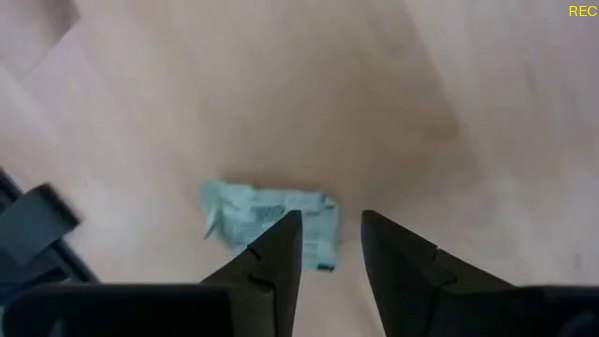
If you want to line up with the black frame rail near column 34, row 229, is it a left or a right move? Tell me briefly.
Left, judging by the image.
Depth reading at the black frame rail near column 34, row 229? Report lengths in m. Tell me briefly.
I'd say 0.151 m.
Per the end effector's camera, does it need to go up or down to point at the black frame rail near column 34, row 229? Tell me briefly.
That's a move down.
